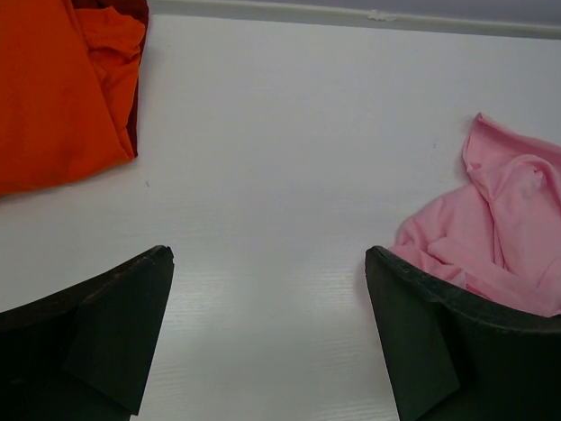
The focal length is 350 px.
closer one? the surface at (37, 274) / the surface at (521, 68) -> The surface at (37, 274)
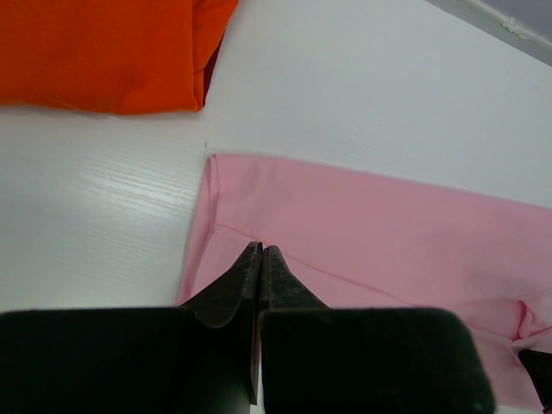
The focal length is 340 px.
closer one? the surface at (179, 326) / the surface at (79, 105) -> The surface at (179, 326)
